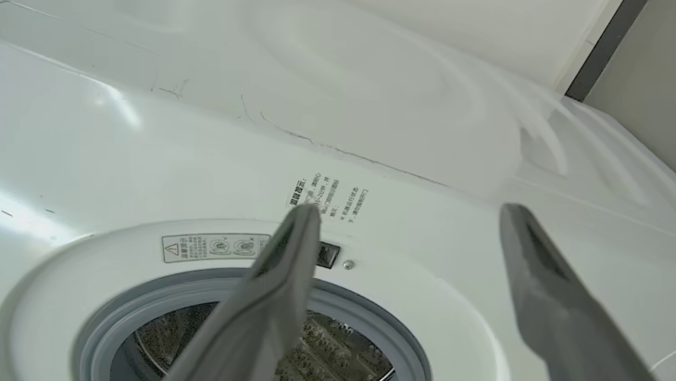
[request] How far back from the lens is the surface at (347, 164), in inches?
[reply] The camera sees the surface at (347, 164) at a depth of 11.8 in.
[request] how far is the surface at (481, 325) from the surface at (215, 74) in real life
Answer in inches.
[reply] Taking depth into account, the surface at (215, 74) and the surface at (481, 325) are 11.7 in apart.
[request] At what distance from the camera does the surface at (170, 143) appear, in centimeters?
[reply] From the viewpoint of this photo, the surface at (170, 143) is 29.9 cm away.
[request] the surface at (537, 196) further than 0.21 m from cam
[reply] yes
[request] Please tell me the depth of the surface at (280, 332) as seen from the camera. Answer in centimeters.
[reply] The estimated depth of the surface at (280, 332) from the camera is 8.7 cm.
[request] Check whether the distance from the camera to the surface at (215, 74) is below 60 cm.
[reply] yes
